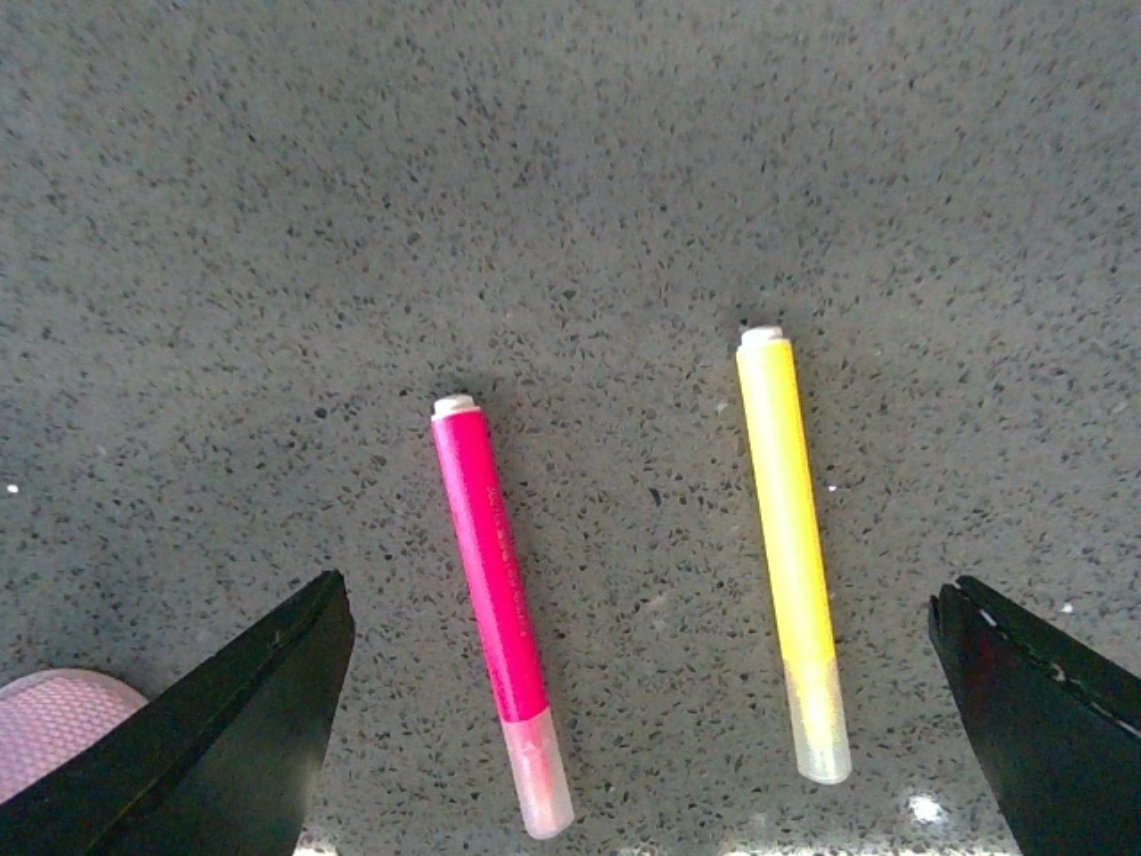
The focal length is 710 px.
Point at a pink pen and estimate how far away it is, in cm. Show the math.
Position in the image: (460, 432)
Endpoints: (479, 621), (526, 611)
Size in pixels = √((526 − 479)² + (621 − 611)²) = 48 px
Actual size ≈ 1.4 cm
Depth = focal length × actual size ÷ size in pixels = 710 × 1.4 ÷ 48 = 20.7 cm
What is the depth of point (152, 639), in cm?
22.0
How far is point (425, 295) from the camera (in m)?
0.21
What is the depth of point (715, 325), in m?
0.21
